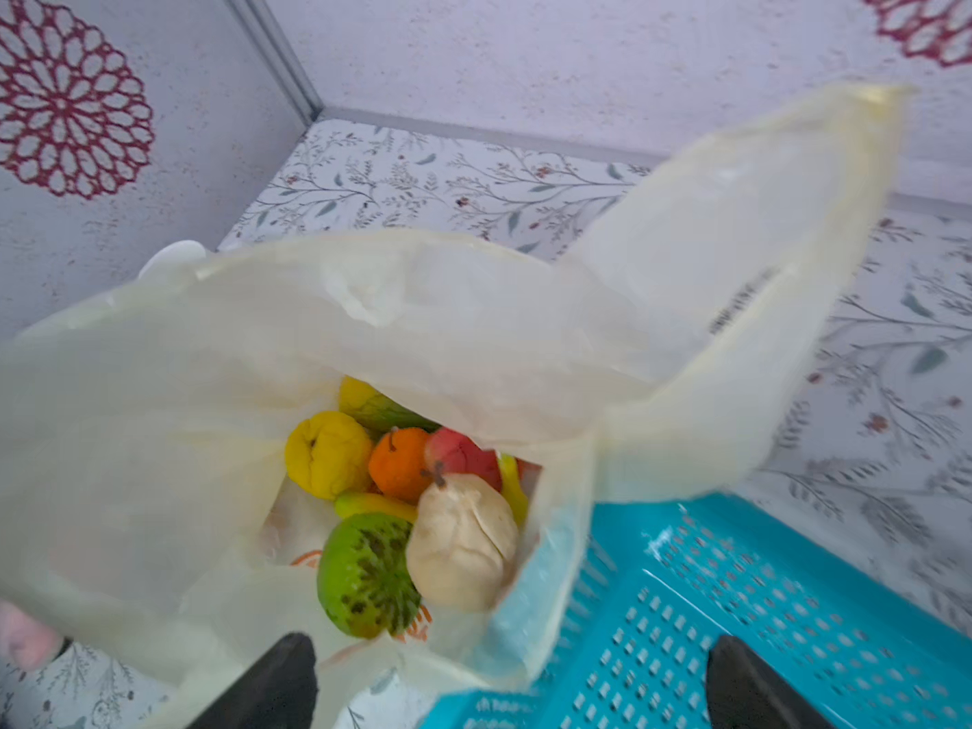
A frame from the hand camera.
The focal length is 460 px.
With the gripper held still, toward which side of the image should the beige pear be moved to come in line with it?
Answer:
Right
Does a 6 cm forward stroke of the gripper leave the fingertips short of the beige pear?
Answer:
Yes
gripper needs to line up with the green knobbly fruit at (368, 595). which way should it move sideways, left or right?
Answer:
Left
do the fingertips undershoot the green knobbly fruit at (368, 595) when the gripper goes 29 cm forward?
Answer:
No
